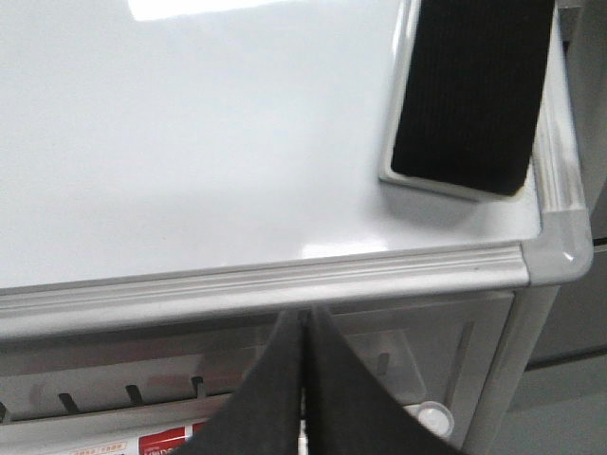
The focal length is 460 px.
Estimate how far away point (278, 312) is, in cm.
19.1
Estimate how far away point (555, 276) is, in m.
0.187
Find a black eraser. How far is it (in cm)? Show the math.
Location: (470, 89)
Endpoints: (397, 79), (541, 105)
Apparent size = √((541 - 397)² + (105 - 79)²) = 146 px
Actual size ≈ 5.3 cm
Distance = focal length × actual size / apparent size = 460 × 5.3 / 146 = 16.7 cm
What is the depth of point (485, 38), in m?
0.178
